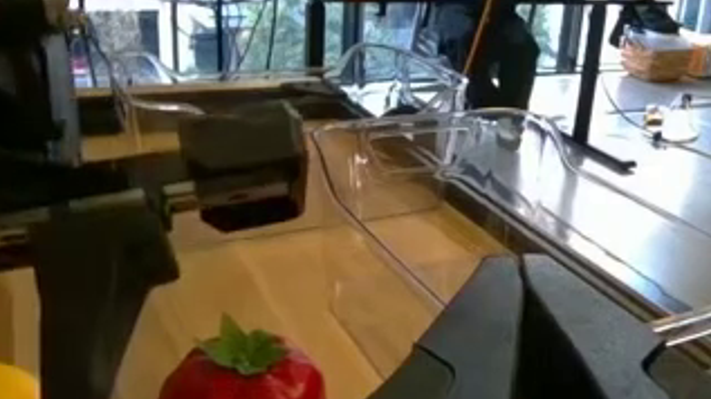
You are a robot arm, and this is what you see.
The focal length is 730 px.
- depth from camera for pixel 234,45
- It's roughly 3.49 meters from the lens.
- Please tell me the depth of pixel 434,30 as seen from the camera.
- Close to 3.29 meters.
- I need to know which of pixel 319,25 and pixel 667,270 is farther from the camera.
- The more distant is pixel 319,25.
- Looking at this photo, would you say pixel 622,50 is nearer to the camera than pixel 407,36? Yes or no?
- No
